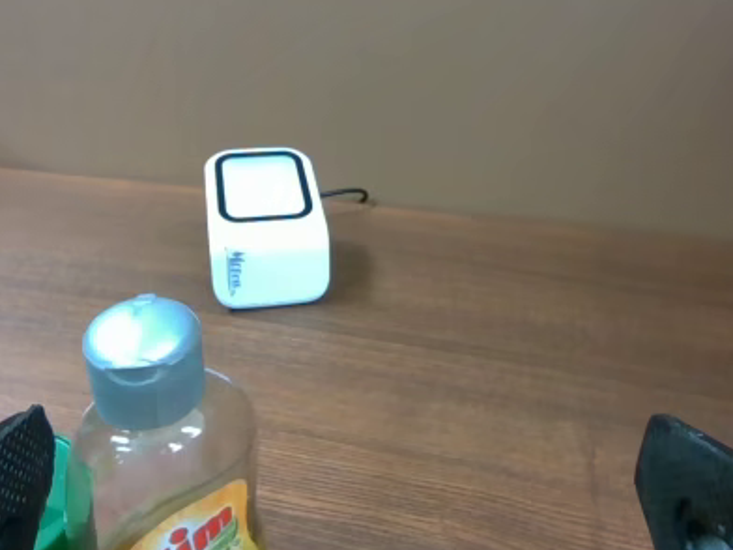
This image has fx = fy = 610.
If objects were handed over in order from the top of the image to the bottom, which of the white barcode scanner or the bottle at (161,457) would be handed over first? the white barcode scanner
With one ping from a sonar on the camera, would it pick up the echo off the white barcode scanner before the one off the bottle at (161,457)? no
Which side, left or right, should the arm veer to deliberately nudge the bottle at (161,457)? left
If you rotated this photo by 180 degrees, would the white barcode scanner be the higher of the two, compared with the bottle at (161,457)? no
